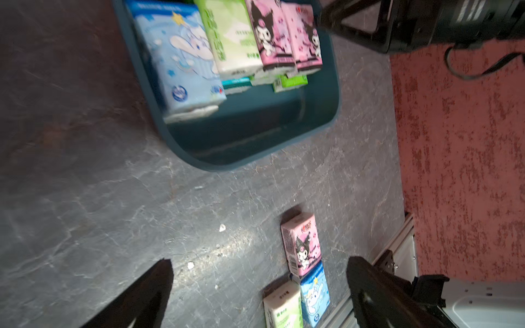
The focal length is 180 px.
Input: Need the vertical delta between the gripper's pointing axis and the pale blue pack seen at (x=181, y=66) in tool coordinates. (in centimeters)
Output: Moving 8.6 centimetres up aligns it.
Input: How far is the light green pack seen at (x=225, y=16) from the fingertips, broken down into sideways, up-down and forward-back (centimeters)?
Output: You'd move 3.1 centimetres left, 12.3 centimetres up and 14.0 centimetres forward.
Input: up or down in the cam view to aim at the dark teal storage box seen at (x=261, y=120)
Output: The answer is up.
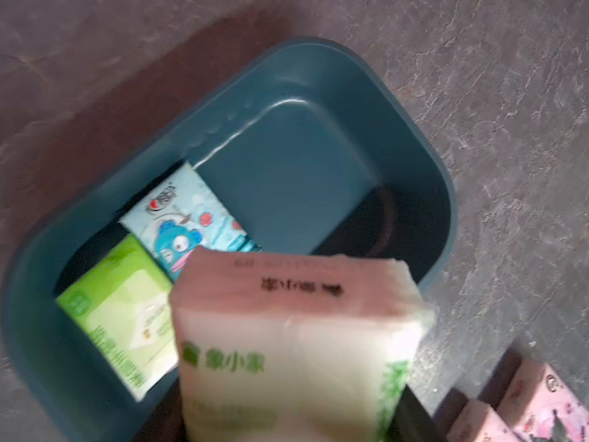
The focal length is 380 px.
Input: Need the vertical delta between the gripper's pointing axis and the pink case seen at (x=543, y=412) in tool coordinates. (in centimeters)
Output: Moving 17.8 centimetres down aligns it.
